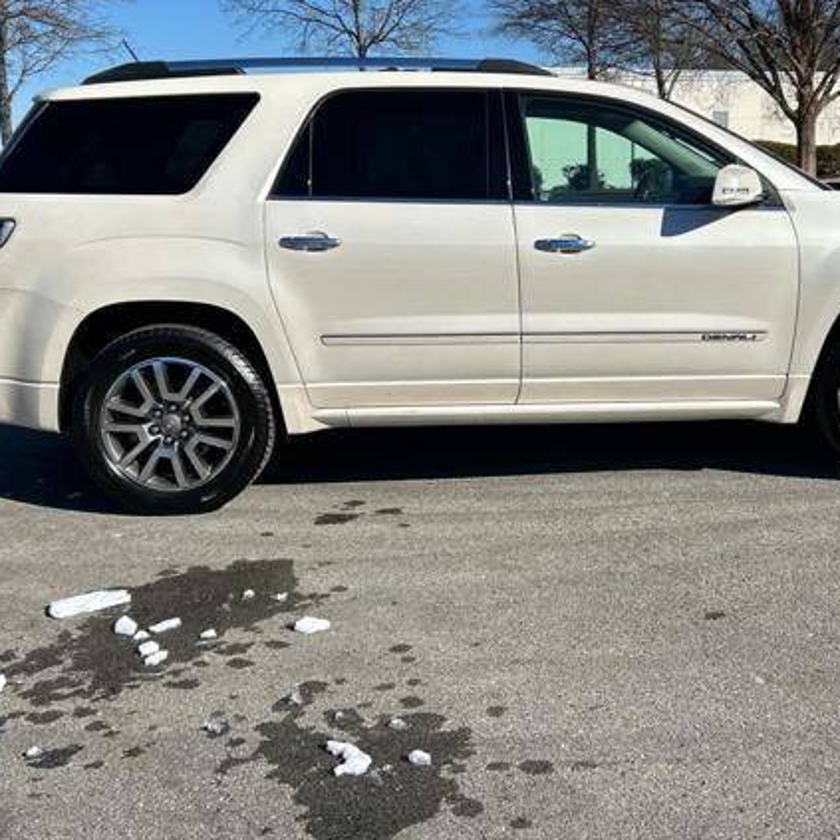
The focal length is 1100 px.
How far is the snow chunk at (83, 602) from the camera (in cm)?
392.1
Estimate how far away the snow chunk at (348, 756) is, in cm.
287.7
